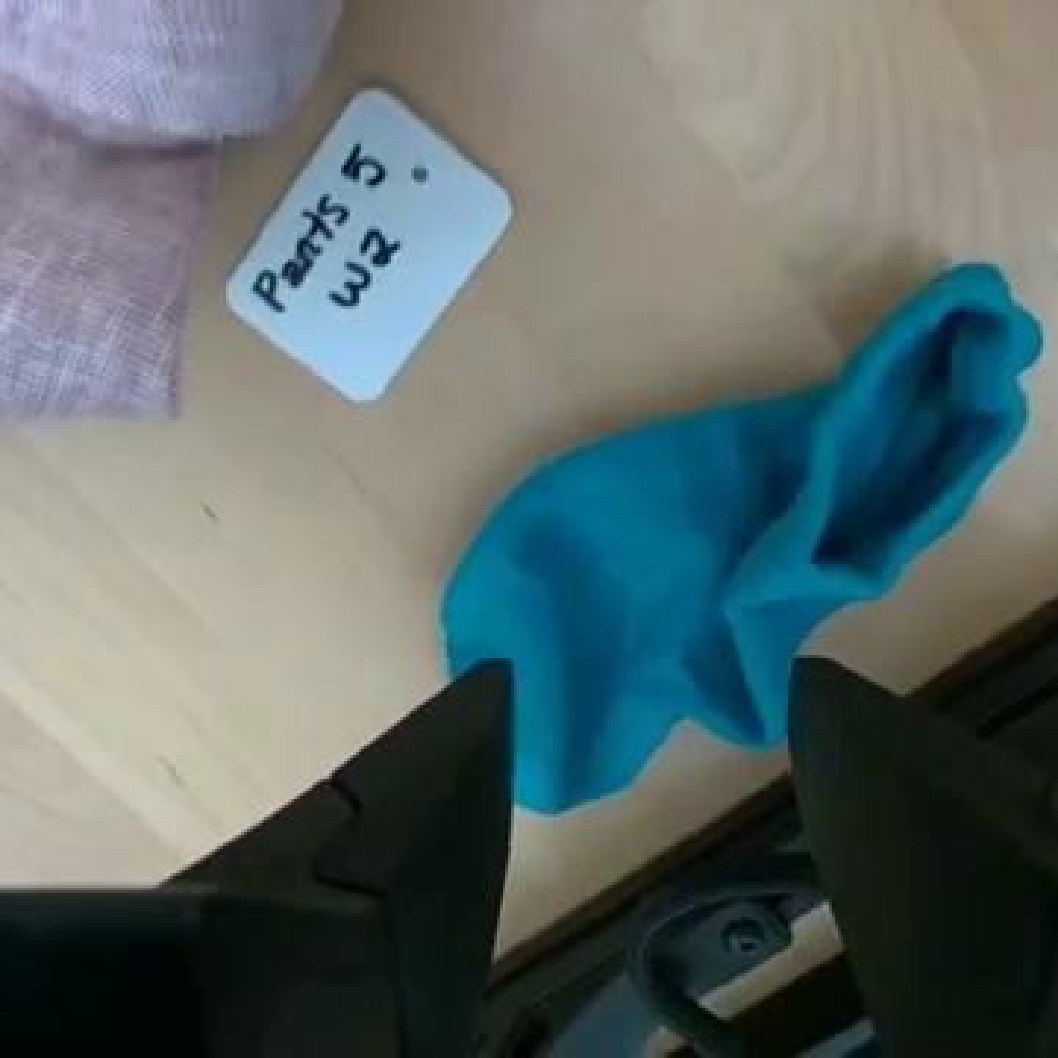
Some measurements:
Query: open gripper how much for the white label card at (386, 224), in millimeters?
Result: 35 millimeters
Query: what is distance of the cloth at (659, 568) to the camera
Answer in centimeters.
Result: 18.6 centimeters
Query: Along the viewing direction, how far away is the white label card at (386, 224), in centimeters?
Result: 17.8 centimeters
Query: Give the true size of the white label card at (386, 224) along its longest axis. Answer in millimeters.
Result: 50 millimeters
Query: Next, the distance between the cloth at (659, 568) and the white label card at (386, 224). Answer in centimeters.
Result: 8.4 centimeters
